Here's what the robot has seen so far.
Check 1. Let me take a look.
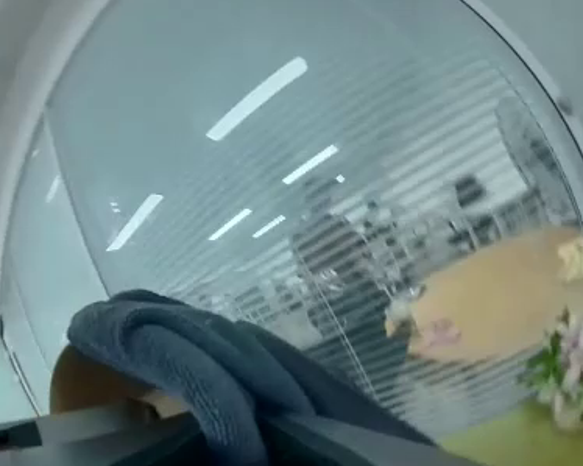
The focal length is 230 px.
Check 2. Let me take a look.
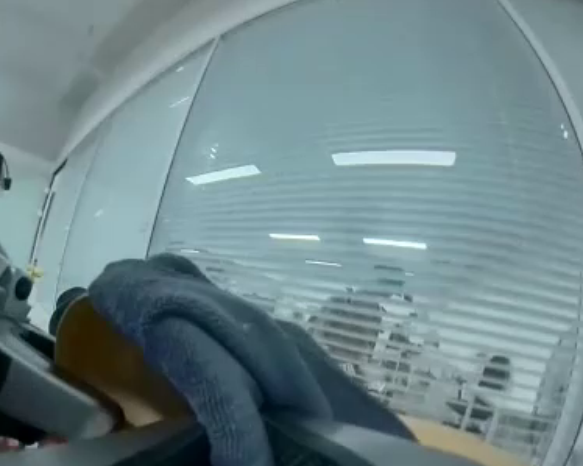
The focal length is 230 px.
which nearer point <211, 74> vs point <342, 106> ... Point <342, 106>.
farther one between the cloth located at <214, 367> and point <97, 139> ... Point <97, 139>.
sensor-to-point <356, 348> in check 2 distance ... 36.6 centimetres.
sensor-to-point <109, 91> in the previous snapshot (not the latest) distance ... 55.1 centimetres.
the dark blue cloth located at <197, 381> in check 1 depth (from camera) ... 6.8 centimetres.
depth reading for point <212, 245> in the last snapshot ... 56.9 centimetres.
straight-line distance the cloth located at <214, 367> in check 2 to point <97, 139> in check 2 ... 211.2 centimetres.
